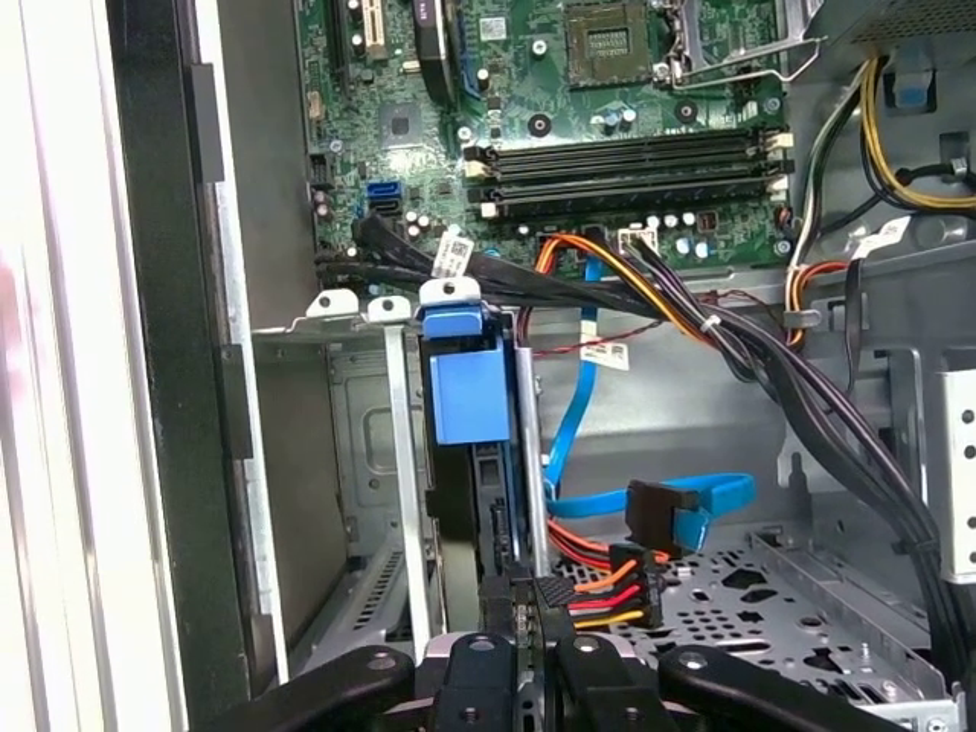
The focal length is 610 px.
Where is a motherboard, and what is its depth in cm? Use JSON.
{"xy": [510, 122], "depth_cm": 31.1}
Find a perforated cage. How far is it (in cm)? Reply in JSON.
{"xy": [889, 29], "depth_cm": 26.6}
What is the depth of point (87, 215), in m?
0.339
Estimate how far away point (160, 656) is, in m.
0.347
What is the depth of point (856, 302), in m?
0.246
